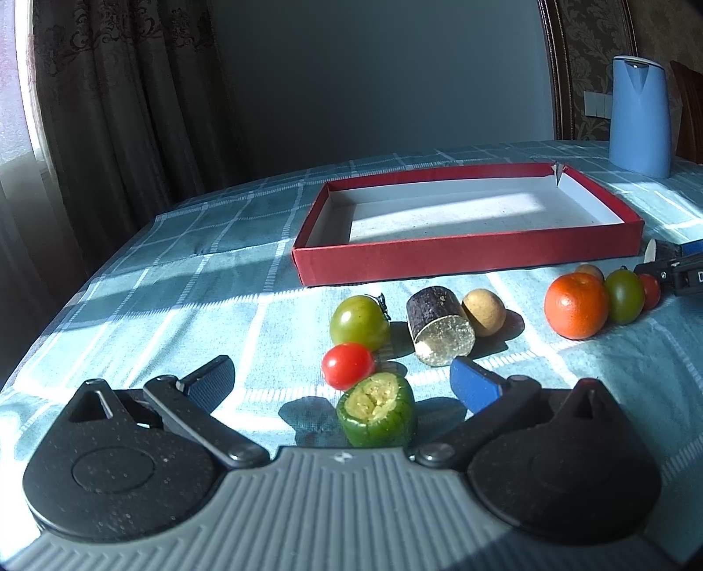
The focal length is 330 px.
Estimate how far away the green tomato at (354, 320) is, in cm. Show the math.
True span ≈ 3.3 cm
Edge pixels: (332, 317), (389, 326)
Span in the image = √((389 - 332)² + (326 - 317)²) = 58 px
Distance from the camera = focal length · true span / span in the image = 330 · 3.3 / 58 = 18.8 cm
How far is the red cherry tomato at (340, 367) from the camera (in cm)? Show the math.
True span ≈ 2.7 cm
Edge pixels: (324, 378), (368, 350)
Span in the image = √((368 - 324)² + (378 - 350)²) = 52 px
Distance from the camera = focal length · true span / span in the image = 330 · 2.7 / 52 = 17.1 cm
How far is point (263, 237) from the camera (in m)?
0.372
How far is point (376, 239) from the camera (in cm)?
31.0
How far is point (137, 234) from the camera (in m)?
0.536
